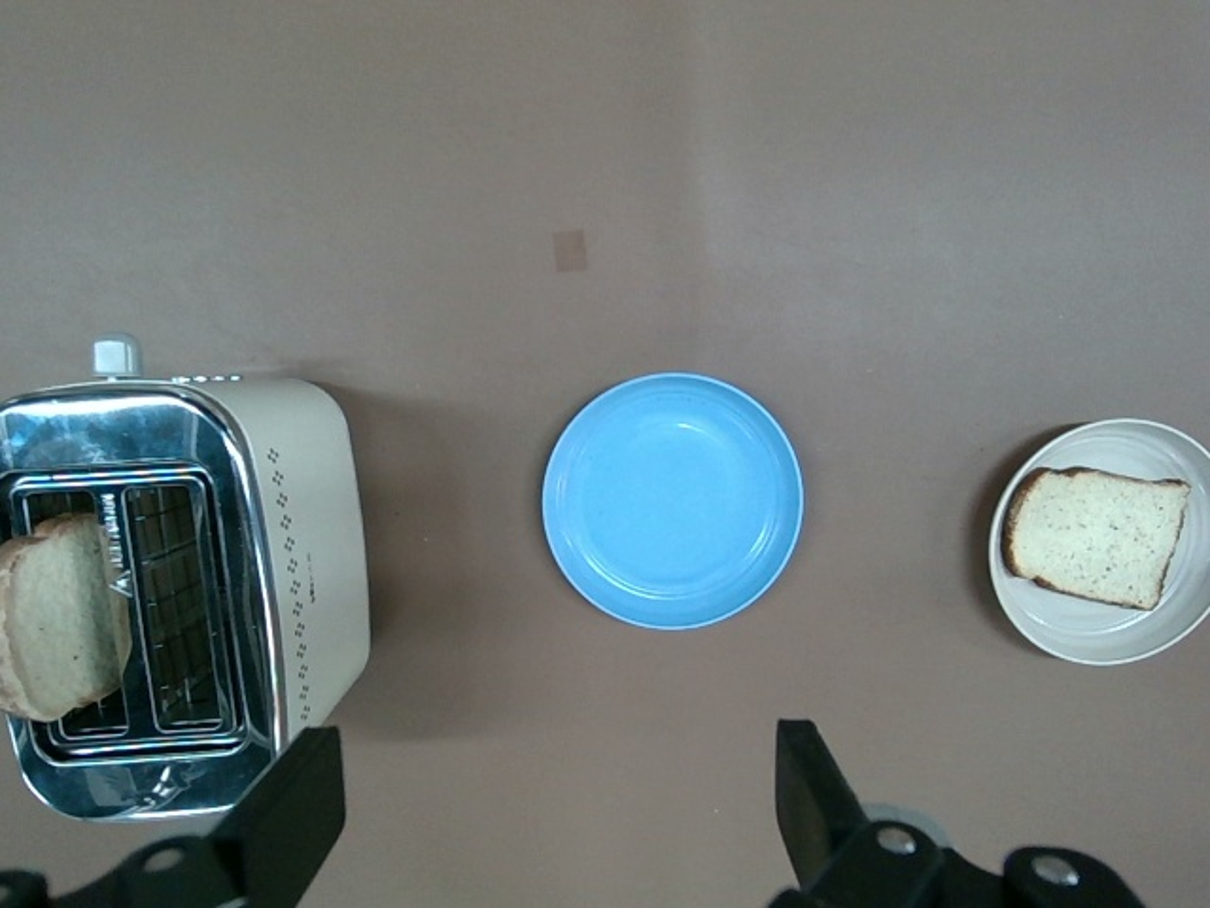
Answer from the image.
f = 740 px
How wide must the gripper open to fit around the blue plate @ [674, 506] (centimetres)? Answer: 19.9 centimetres
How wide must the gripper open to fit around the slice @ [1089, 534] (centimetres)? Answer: 13.5 centimetres
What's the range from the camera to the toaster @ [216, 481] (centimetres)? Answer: 39.0 centimetres
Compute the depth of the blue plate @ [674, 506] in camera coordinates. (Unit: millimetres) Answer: 576 millimetres
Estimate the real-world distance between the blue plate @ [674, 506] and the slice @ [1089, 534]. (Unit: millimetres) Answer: 329 millimetres
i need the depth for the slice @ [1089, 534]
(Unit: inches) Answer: 22.5 inches
